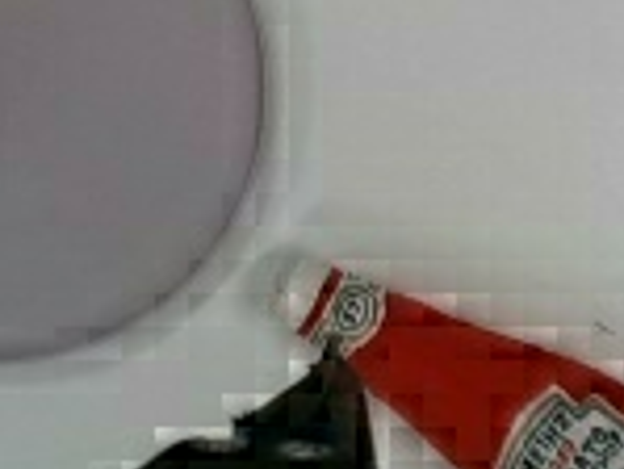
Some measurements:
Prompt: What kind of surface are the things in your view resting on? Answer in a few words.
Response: A plain, whitish flat surface

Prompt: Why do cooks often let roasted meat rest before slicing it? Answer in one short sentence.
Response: Resting helps the meat keep more of its juices when it is cut.

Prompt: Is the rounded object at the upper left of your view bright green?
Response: No, the rounded object at the upper left is grey.

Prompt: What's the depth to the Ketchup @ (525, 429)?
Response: 54.7 cm

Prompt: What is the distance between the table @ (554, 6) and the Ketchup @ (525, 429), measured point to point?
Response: 18.5 cm

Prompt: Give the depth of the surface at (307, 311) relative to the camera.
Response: 57.0 cm

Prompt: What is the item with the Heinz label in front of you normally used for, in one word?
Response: Seasoning

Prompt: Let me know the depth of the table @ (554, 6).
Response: 57.2 cm

